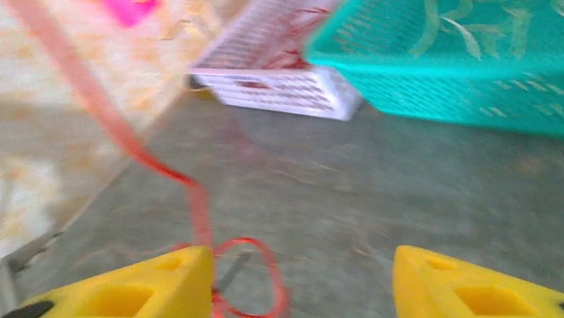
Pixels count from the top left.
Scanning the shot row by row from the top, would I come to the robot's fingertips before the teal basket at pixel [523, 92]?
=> No.
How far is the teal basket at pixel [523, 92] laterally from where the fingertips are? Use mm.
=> Best guess: 148 millimeters to the right.
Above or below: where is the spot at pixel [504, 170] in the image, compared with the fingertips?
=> In the image, the spot at pixel [504, 170] is above the fingertips.
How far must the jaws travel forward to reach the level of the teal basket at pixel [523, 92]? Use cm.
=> Around 16.1 centimeters forward.
